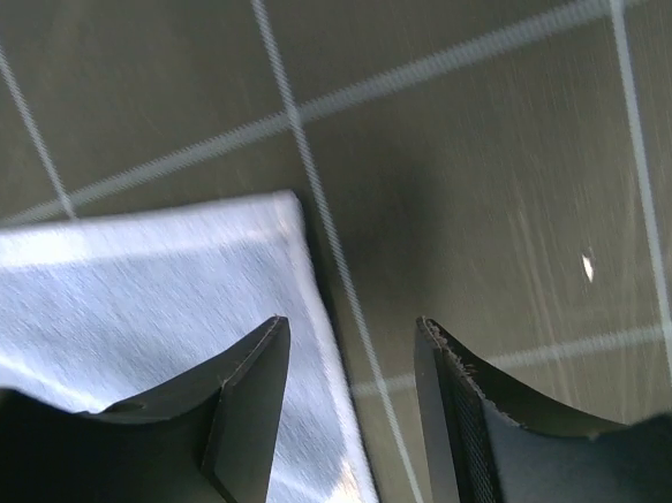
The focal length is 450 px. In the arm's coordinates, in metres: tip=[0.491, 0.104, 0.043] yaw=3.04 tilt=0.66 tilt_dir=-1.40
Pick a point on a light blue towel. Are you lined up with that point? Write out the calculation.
Light blue towel: pixel (106, 305)
Going straight down, the gripper lands at: (363, 307)
Offset right in the picture ~ -0.112 m
Offset up in the picture ~ -0.006 m
Picture right, in the arm's axes = (cos(yaw), sin(yaw)) = (cos(3.04), sin(3.04)) = (-0.995, 0.101)
Picture up, in the arm's axes = (-sin(yaw), cos(yaw)) = (-0.101, -0.995)
Move = offset right * picture right + offset up * picture up = -0.112 * (-0.995, 0.101) + (-0.006) * (-0.101, -0.995) = (0.112, -0.005) m
Goal = tip + move = (0.491, 0.104) + (0.112, -0.005) = (0.603, 0.099) m
Distance to move = sqrt(0.112**2 + (-0.005)**2) = 0.112 m
Lined up (within 0.02 m)? 0.112 >= 0.02, so no
